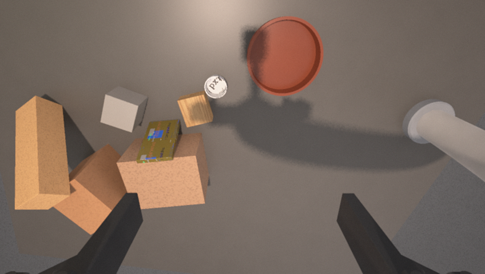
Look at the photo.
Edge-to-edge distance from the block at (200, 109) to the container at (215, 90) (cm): 0.5
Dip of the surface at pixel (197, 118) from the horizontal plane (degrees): 0
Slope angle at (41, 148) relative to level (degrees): 90
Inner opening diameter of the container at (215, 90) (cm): 3.6
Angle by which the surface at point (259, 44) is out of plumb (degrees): 90
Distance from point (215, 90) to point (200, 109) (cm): 4.6
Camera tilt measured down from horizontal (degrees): 63
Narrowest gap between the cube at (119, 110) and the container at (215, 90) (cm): 11.0
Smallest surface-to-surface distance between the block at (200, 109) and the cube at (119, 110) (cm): 5.9
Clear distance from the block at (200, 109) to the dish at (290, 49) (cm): 8.7
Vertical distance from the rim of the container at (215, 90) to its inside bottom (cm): 1.9
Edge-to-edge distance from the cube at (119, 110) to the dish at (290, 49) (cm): 19.1
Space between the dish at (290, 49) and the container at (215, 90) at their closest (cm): 4.4
